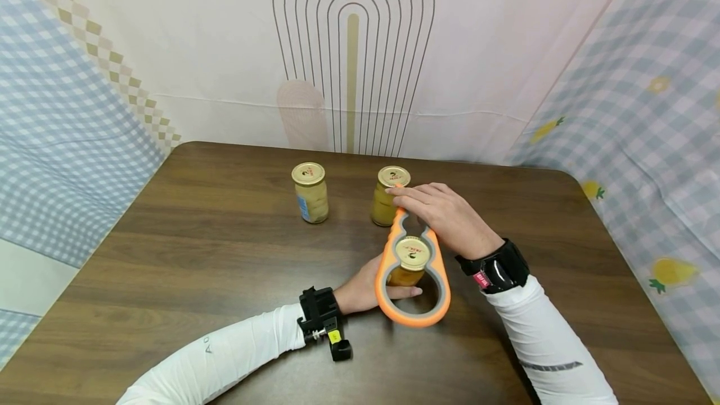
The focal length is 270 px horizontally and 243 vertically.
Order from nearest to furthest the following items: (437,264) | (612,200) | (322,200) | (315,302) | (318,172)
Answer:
(437,264) → (315,302) → (318,172) → (322,200) → (612,200)

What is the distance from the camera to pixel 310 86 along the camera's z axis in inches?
20.19

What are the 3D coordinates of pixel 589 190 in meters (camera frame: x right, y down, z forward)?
(0.529, -0.032, 0.613)

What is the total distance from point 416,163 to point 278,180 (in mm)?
347

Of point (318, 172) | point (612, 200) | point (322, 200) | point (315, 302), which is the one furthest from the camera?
point (612, 200)

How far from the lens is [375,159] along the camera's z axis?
2.211ft

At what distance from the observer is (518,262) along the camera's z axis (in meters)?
0.335

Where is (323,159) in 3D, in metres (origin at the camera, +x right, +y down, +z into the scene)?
(-0.085, -0.118, 0.660)

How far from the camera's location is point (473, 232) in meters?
0.353

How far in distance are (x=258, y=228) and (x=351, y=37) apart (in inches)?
16.19

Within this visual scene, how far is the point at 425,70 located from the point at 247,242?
0.480 metres

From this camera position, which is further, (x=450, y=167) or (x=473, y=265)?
(x=450, y=167)

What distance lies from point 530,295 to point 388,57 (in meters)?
0.452

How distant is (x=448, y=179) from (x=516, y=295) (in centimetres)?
37.5

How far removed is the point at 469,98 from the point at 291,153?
0.424m

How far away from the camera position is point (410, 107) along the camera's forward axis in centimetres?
54.9

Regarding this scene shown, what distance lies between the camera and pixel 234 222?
1.765 ft

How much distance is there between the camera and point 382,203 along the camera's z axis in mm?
493

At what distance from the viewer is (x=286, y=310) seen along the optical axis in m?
0.384

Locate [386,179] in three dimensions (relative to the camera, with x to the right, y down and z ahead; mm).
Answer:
(47, -43, 447)

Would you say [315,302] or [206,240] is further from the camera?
[206,240]

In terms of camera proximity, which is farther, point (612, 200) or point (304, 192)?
point (612, 200)

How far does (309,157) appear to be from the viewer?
0.669 metres
